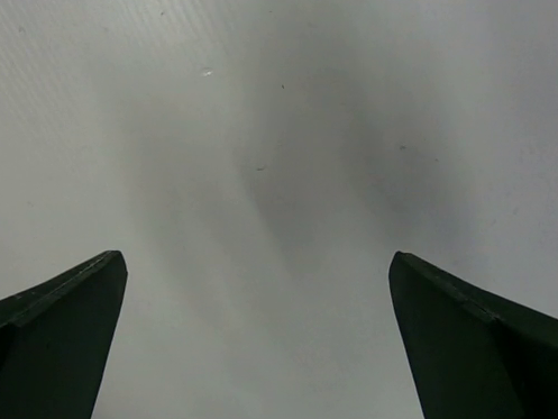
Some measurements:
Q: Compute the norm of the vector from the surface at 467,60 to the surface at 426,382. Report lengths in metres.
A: 0.133 metres
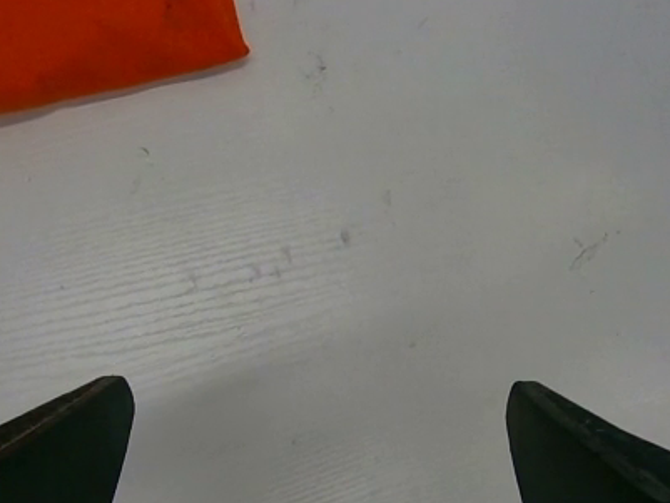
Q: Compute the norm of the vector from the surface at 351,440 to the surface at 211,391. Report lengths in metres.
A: 0.071 metres
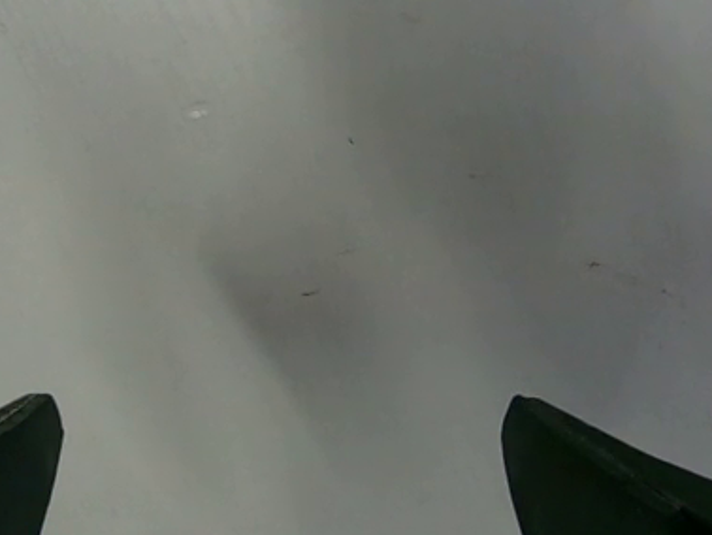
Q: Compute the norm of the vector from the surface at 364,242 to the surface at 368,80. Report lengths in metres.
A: 0.039 metres
